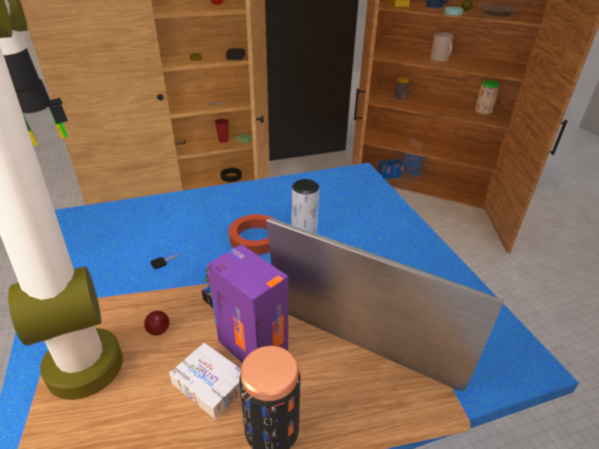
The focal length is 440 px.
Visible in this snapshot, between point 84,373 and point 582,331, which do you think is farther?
point 582,331

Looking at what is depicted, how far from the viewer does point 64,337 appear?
1.877 feet

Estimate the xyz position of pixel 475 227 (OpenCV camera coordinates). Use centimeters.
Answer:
(81.4, 1.6, 201.7)

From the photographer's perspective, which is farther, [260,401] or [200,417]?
[200,417]

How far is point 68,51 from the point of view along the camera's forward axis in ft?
5.445

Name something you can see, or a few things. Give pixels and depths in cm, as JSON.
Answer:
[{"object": "jar", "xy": [270, 398], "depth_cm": 48.4}, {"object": "ball", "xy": [156, 322], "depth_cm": 68.9}, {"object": "box", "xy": [207, 379], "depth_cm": 61.5}, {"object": "can", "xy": [305, 204], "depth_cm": 83.9}]

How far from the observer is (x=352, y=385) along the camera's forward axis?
2.113ft

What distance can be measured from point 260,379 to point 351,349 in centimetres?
24.0

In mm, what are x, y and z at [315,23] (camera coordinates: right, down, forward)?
(79, -987, 2146)

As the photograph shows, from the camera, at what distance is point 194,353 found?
650 mm

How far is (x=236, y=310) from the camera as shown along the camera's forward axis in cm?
60.2

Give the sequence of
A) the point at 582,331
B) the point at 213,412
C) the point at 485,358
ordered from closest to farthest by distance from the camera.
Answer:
the point at 213,412
the point at 485,358
the point at 582,331

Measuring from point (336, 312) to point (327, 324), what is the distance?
4.3 cm

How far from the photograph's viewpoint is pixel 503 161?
6.367 feet

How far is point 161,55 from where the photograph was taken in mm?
1951

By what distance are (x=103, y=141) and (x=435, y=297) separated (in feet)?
5.733

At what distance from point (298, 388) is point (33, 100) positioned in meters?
0.735

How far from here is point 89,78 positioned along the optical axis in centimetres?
173.7
